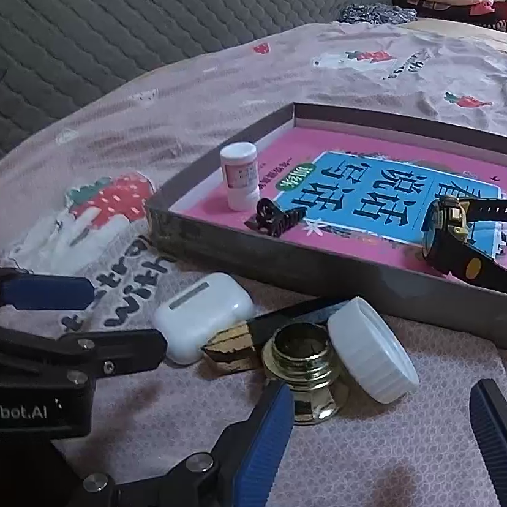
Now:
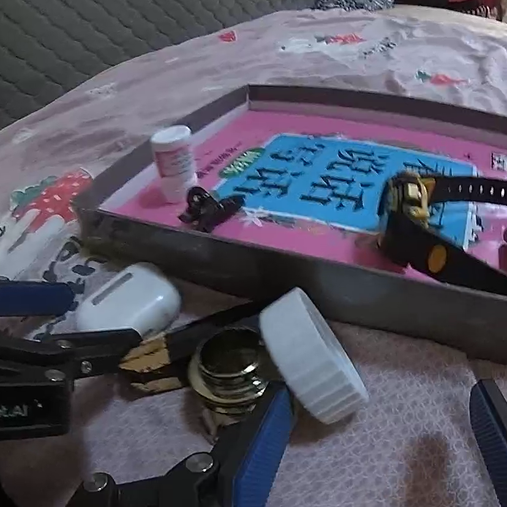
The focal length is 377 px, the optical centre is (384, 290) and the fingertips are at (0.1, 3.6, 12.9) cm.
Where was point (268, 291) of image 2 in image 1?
[332, 289]
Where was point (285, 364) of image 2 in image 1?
[346, 355]
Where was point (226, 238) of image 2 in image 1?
[295, 243]
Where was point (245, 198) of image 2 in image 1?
[306, 211]
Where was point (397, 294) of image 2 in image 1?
[439, 293]
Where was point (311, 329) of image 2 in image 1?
[367, 328]
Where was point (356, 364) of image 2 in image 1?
[408, 351]
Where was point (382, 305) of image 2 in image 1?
[428, 303]
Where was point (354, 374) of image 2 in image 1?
[405, 360]
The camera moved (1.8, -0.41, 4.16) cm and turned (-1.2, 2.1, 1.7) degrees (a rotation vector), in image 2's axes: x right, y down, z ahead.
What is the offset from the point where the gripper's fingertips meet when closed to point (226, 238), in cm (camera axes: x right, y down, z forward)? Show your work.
Match in image 1: (295, 243)
Lens distortion: too large to triangulate
Depth by eye: about 14.9 cm
Right of the camera: about -6.7 cm
Down from the camera: about -2.2 cm
From the fingertips = (right, down, depth) - fingertips = (-6.7, -2.2, 14.9) - (0.1, 3.6, 12.9) = (-6.8, -5.8, 2.0) cm
Would closing now pinch that exact spot? no
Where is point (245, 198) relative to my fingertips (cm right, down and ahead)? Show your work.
Match in image 1: (306, 211)
Lens distortion: too large to triangulate
Depth by eye: about 21.3 cm
Right of the camera: about -8.5 cm
Down from the camera: about -5.6 cm
From the fingertips = (right, down, depth) - fingertips = (-8.5, -5.6, 21.3) - (0.1, 3.6, 12.9) = (-8.6, -9.2, 8.4) cm
Would closing now pinch that exact spot? no
